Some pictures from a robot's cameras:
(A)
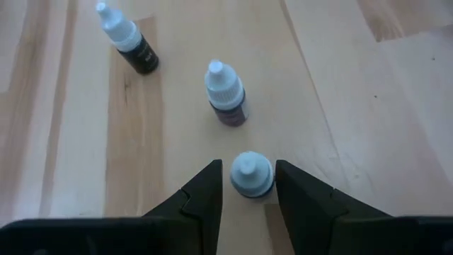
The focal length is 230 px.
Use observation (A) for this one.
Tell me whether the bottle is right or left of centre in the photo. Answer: left
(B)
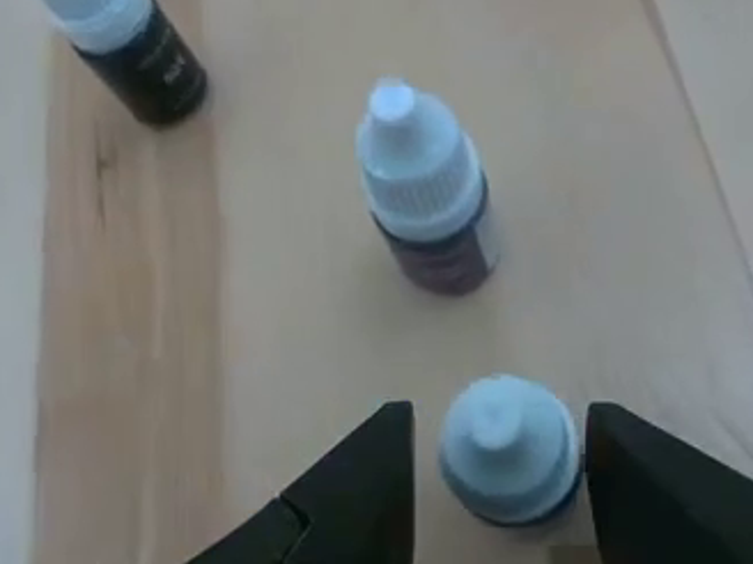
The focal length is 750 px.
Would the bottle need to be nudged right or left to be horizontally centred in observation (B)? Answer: right
